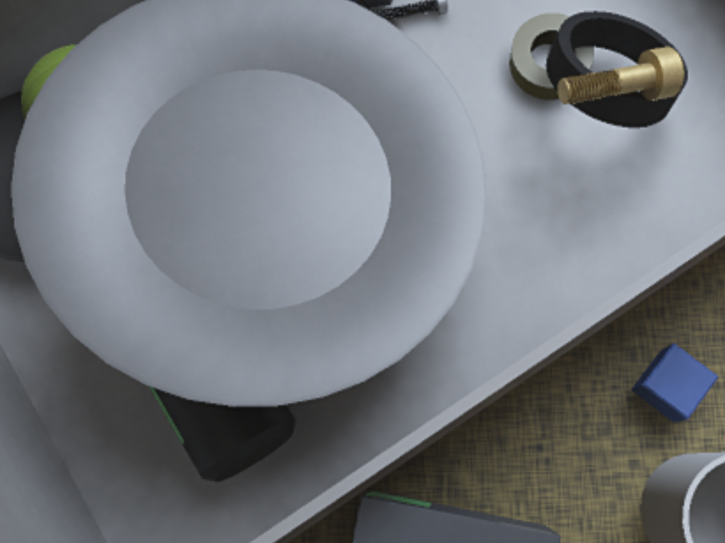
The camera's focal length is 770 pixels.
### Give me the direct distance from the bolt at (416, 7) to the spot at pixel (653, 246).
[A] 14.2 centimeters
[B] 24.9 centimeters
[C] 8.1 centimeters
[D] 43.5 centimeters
[B] 24.9 centimeters

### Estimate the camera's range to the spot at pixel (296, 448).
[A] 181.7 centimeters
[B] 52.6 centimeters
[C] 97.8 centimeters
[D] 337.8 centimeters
[B] 52.6 centimeters

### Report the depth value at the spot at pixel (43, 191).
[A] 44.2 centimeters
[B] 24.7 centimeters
[A] 44.2 centimeters

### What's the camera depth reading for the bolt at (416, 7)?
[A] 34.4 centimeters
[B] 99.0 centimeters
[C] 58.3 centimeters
[C] 58.3 centimeters

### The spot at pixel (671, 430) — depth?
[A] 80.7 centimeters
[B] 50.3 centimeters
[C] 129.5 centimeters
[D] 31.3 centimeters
[B] 50.3 centimeters

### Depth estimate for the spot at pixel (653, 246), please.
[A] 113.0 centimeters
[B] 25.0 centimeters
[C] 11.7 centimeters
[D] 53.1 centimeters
[D] 53.1 centimeters

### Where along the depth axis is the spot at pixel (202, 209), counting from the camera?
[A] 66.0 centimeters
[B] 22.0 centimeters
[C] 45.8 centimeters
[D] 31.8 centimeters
[C] 45.8 centimeters

